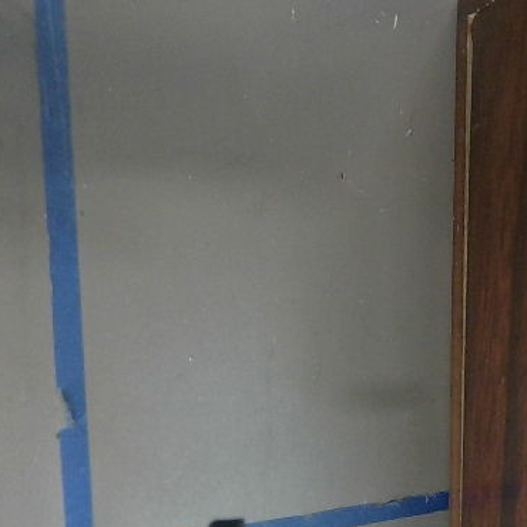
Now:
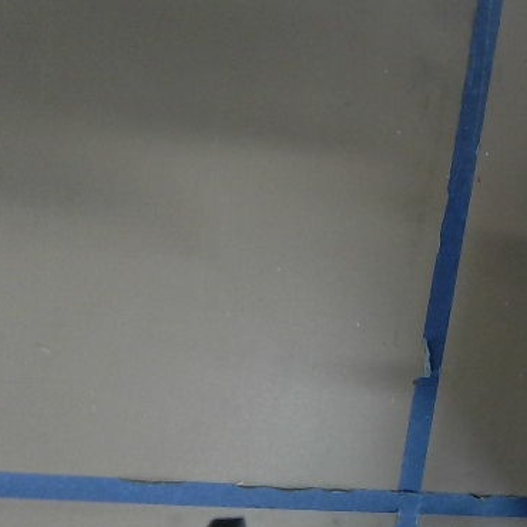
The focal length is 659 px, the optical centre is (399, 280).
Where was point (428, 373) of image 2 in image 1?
[71, 424]
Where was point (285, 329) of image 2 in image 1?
out of view
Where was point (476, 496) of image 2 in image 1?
out of view
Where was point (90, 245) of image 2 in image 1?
out of view
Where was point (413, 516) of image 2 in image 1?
out of view
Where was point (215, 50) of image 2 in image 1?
out of view
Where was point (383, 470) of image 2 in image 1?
out of view
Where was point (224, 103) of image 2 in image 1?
out of view
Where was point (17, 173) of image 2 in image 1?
out of view
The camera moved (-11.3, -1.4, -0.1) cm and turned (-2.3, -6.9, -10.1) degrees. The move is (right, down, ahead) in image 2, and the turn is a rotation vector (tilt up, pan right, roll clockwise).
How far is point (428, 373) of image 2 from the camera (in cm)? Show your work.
Same point in image 1: (71, 424)
Lens distortion: small
With the camera's turn undone = (71, 424) rotated by (2.3, 6.9, 10.1) degrees = (150, 341)
Parallax in x = 150 − 428 = -278 px
Pixels from centre = 150 − 399 = -249 px
Depth = (focal length × move right − pixels from centre × move ahead) ÷ parallax = (659 × (-11.3) − (-249) × (-0.1)) ÷ (-278) = (-7446.7 − 24.9) ÷ (-278) = -7471.6 ÷ (-278) = 26.9 cm
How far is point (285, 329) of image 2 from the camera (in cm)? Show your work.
Same point in image 1: out of view, so can't triangulate
Estimated depth ≈ 25.1 cm
